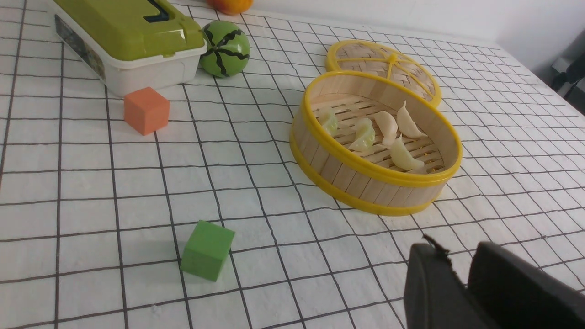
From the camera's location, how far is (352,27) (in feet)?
3.168

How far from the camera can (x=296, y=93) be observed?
678mm

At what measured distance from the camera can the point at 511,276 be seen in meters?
0.098

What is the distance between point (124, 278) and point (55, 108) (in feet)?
0.791

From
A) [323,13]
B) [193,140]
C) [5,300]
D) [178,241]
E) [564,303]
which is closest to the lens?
[564,303]

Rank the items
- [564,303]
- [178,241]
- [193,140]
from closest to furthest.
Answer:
[564,303] → [178,241] → [193,140]

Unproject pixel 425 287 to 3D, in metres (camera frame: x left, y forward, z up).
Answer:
(-0.029, 0.093, -0.026)

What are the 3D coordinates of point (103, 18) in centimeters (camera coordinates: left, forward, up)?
(22.3, 48.1, 17.6)

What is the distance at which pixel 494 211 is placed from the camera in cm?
61.6

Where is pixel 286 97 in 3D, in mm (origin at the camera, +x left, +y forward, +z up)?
(15, 660, 117)

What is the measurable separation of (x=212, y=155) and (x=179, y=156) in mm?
39

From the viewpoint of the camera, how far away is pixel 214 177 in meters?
0.482

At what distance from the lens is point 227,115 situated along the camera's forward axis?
57.5 cm

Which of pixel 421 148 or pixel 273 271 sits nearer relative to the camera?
pixel 273 271

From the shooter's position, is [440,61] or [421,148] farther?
[440,61]

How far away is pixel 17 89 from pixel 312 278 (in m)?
0.404

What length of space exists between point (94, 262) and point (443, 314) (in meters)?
0.353

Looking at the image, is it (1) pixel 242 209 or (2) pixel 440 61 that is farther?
(2) pixel 440 61

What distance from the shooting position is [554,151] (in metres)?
0.836

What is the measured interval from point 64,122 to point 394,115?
1.439 ft

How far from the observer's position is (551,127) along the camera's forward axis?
3.032 ft

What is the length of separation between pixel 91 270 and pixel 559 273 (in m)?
0.565

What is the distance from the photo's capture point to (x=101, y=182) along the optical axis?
1.401 feet
